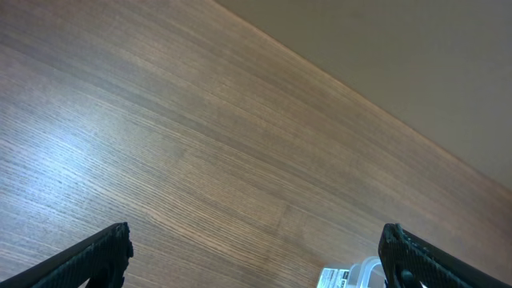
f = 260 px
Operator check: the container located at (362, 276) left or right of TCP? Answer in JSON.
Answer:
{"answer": "right"}
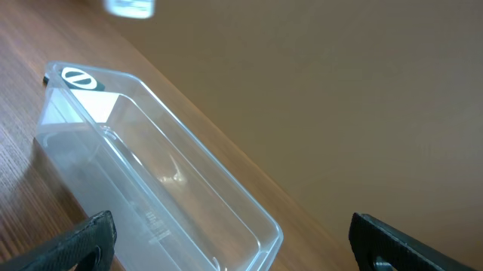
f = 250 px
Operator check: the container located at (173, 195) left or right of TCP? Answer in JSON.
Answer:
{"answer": "left"}
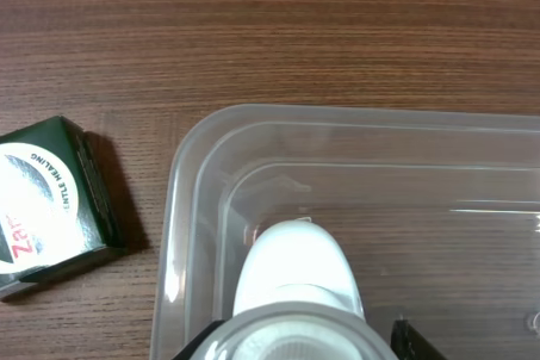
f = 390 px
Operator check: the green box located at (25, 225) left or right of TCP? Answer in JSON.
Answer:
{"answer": "left"}
